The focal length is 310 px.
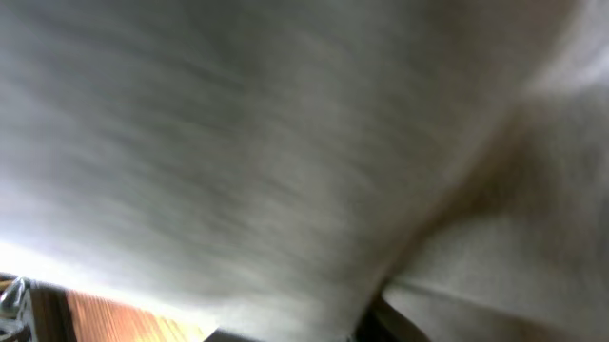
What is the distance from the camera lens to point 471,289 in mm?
100

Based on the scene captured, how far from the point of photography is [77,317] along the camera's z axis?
0.944 feet

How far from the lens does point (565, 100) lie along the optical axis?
8.6 centimetres

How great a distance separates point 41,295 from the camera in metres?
0.31

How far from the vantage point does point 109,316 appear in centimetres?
24.8

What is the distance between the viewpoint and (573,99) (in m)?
0.09

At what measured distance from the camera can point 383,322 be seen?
0.196 feet
